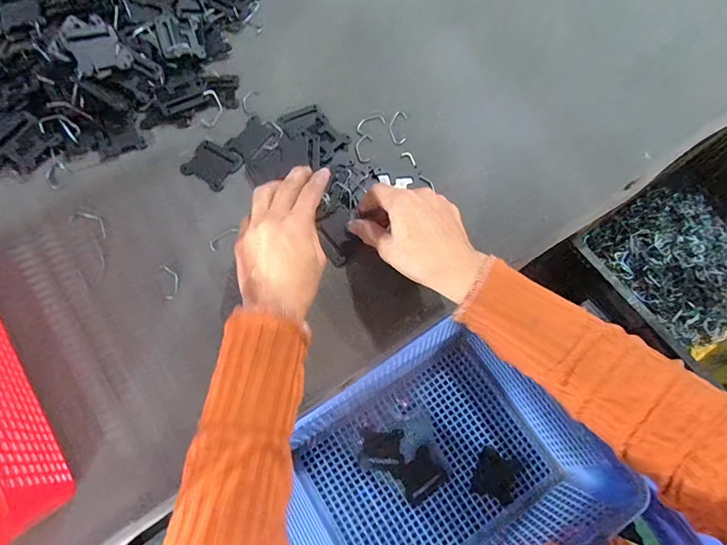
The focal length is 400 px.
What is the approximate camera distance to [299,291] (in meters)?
0.307

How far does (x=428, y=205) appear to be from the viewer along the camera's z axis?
32.3cm

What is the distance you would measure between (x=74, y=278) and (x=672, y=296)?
27.50 inches

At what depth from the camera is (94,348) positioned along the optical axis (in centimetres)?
34.6

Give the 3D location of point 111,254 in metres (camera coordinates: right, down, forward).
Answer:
(-0.238, -0.017, 0.378)

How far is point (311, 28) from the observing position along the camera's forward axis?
491 mm

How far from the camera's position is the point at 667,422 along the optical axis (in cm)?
26.6

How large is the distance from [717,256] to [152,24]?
0.747 m

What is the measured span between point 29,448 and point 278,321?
196 millimetres

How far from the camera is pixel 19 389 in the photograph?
31.5 centimetres

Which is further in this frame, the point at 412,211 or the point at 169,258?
the point at 169,258

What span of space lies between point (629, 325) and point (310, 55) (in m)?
0.492

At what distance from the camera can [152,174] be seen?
40.9 centimetres

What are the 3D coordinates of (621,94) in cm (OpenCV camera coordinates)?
(30.0, -20.7, 46.5)

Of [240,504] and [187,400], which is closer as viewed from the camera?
[240,504]

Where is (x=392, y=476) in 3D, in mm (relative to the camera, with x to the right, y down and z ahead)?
(32, 228, 447)

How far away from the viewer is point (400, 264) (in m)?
0.328

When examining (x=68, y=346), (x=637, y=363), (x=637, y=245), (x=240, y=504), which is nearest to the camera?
(x=240, y=504)

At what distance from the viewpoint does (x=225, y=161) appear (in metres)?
0.419

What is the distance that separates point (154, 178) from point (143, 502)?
0.968ft

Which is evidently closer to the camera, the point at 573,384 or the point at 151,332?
the point at 573,384

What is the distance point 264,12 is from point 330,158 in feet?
0.747

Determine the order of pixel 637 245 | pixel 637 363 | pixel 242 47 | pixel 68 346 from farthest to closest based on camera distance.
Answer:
pixel 637 245
pixel 242 47
pixel 68 346
pixel 637 363
